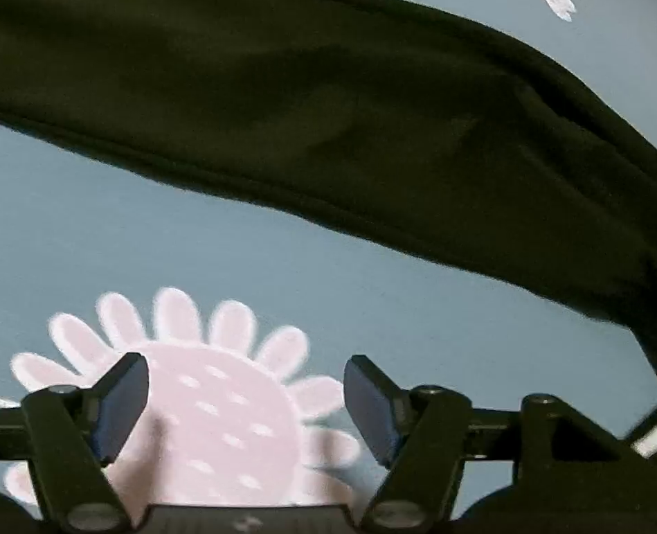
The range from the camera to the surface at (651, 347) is 0.302 m.
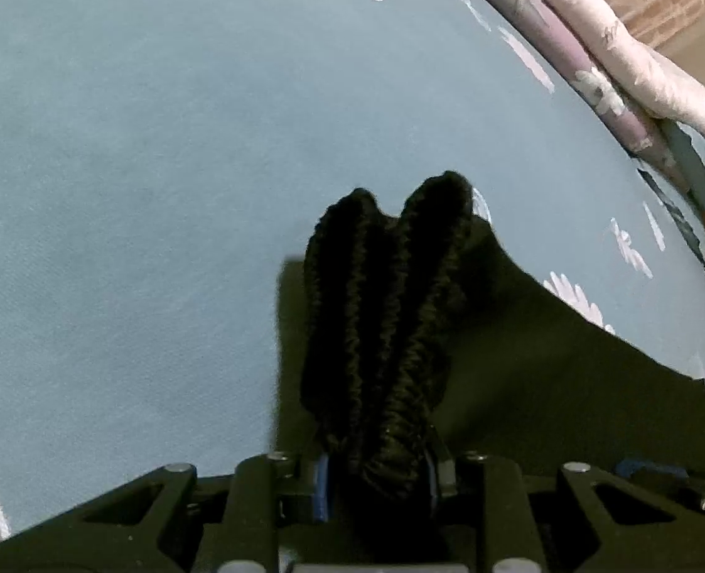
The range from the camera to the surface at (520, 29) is 0.883 m.
